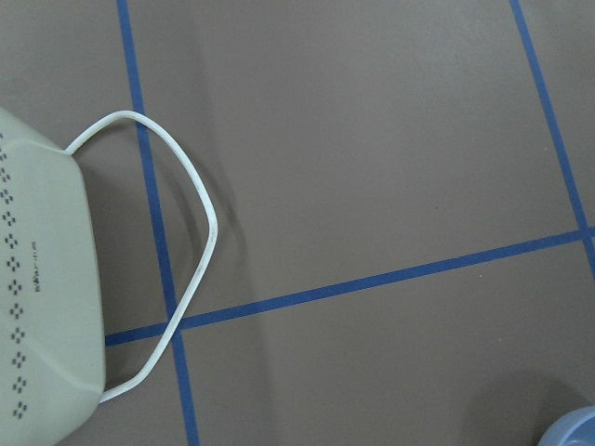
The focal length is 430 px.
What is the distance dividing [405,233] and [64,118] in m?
0.34

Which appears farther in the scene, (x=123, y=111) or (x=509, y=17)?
(x=509, y=17)

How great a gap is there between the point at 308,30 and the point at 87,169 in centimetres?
24.9

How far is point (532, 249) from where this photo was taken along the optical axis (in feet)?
1.33

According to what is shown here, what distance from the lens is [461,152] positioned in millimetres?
415

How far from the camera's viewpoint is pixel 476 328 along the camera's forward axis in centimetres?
39.2

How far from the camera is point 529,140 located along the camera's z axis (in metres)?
0.42

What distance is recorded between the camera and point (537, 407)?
38.4 centimetres

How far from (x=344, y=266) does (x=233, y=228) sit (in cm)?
10.7

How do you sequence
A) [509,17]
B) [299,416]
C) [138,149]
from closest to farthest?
[299,416]
[138,149]
[509,17]

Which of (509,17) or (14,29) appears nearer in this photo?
(14,29)

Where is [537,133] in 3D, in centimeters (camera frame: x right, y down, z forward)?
(23.5, -9.0, 42.2)

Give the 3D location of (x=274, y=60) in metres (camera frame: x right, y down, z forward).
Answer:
(-0.022, -0.160, 0.420)

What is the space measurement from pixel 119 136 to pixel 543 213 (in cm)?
40.6

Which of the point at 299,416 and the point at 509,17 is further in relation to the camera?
the point at 509,17

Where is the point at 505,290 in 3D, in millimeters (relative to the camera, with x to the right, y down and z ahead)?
(192, 60, 398)

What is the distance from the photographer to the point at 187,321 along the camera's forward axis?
38.0cm

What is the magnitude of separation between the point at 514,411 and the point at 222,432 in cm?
25.8

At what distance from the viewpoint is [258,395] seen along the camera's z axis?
1.227 ft

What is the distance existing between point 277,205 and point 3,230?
21.1 centimetres

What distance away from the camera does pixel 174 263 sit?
38.6cm

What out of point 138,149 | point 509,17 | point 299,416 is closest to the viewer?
point 299,416

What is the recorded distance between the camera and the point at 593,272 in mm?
404
